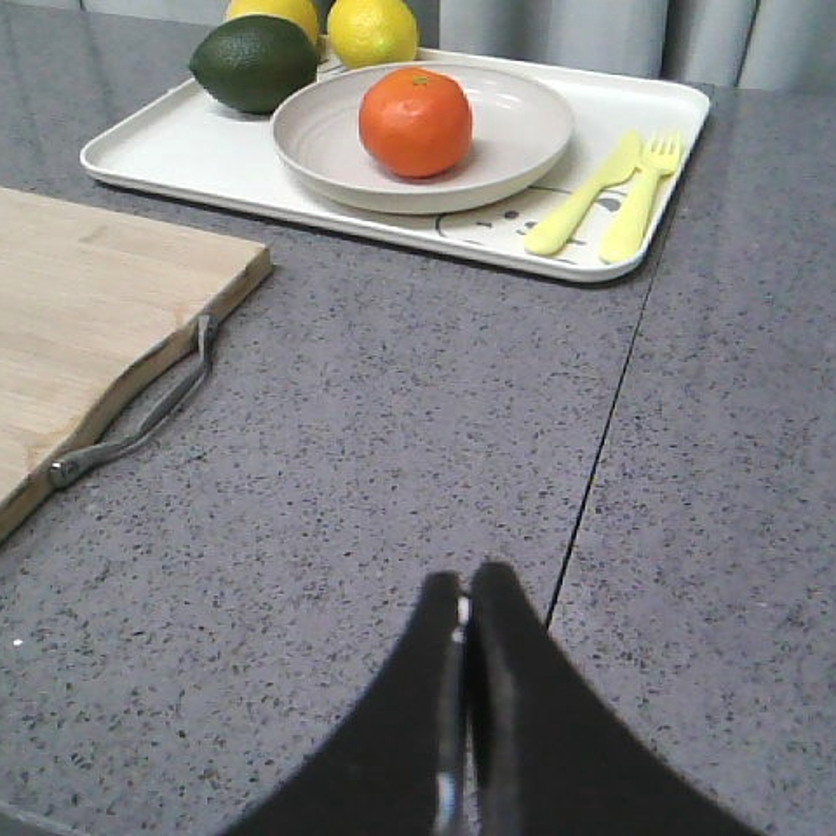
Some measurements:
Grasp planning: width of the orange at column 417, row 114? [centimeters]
6.9 cm

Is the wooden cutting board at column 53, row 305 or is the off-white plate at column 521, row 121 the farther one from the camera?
the off-white plate

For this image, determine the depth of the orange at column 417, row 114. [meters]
0.516 m

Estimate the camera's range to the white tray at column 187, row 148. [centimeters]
59.7 cm

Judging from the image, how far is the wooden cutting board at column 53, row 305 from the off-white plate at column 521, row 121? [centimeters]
34.4 cm

